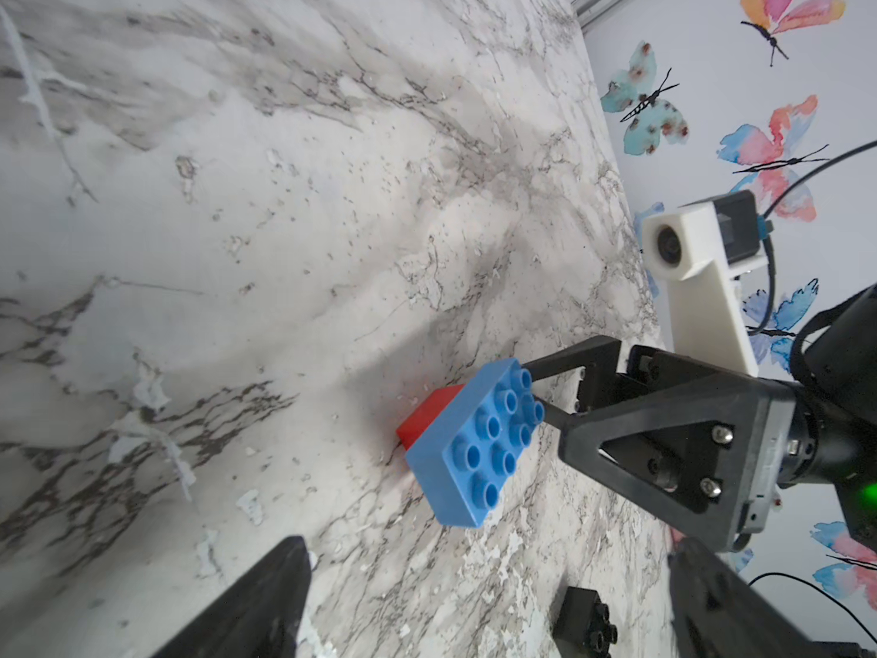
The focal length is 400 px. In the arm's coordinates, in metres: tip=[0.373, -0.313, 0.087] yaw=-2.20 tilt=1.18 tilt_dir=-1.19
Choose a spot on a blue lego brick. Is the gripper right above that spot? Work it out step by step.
Blue lego brick: pixel (477, 443)
Spot straight below the gripper: (321, 544)
Error right in the picture ≈ 0.032 m
Error up in the picture ≈ 0.031 m
Picture right, in the arm's axes = (cos(yaw), sin(yaw)) = (cos(-2.20), sin(-2.20)) = (-0.589, -0.808)
Picture up, in the arm's axes = (-sin(yaw), cos(yaw)) = (0.808, -0.589)
Move = error right × picture right + error up × picture up = 0.032 × (-0.589, -0.808) + 0.031 × (0.808, -0.589) = (0.006, -0.044) m
New position = tip + move = (0.373, -0.313) + (0.006, -0.044) = (0.379, -0.357) m
Length of the move = √(0.006² + (-0.044)²) = 0.044 m
Lined up (within 0.02 m)? 0.044 ≥ 0.02, so no
